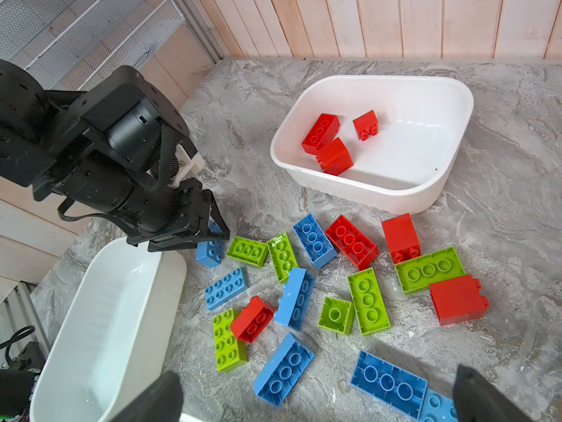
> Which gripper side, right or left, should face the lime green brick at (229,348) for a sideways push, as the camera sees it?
Left.
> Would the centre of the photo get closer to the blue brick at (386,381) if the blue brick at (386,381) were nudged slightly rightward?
No.
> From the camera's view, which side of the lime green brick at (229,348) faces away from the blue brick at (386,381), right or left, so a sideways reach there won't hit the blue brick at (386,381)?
Left.
